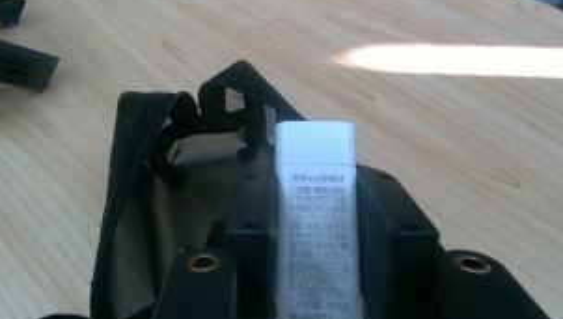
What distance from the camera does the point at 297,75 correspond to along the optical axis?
27.6 cm

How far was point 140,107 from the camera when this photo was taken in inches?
6.37

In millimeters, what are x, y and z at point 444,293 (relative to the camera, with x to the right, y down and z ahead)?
(27, 22, 66)

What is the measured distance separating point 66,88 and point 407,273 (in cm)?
25.8

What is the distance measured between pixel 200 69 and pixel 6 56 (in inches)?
4.41

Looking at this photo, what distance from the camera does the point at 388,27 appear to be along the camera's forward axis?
0.31 m

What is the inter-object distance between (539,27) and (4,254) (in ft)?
1.26

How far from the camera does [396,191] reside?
0.09 meters

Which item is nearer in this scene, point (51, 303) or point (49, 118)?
point (51, 303)

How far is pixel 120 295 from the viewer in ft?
0.58

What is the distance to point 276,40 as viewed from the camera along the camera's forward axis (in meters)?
0.30

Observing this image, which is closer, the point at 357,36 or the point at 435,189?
the point at 435,189

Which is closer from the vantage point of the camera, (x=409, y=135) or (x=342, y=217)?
(x=342, y=217)

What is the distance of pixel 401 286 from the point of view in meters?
0.07

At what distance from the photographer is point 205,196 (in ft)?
0.70

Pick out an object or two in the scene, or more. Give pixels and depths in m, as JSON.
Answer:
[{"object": "white glue stick", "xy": [314, 230], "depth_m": 0.094}, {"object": "open pouch", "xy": [150, 202], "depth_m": 0.208}]

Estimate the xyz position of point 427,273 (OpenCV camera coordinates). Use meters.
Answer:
(0.027, 0.021, 0.075)
